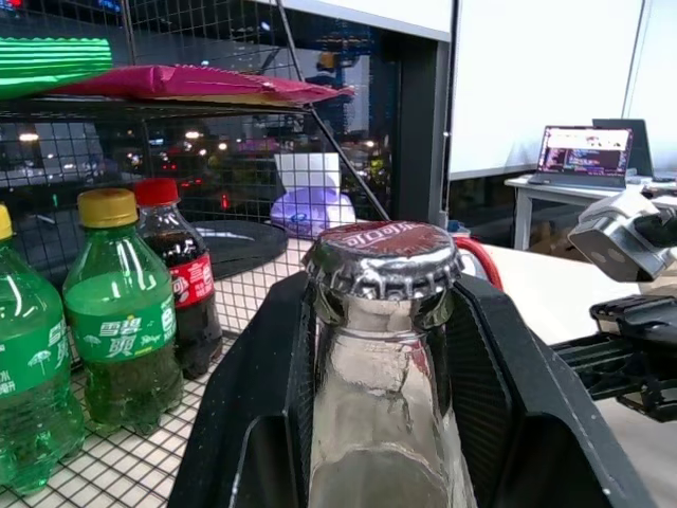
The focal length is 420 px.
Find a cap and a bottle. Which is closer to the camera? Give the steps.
Cap: pixel (396, 259), depth ~ 6.9 cm
Bottle: pixel (119, 296), depth ~ 24.2 cm
Compare the depths: 6.9 < 24.2
Closer: cap
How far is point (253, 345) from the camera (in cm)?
6.9
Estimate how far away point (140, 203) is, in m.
0.30
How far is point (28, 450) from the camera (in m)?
0.23
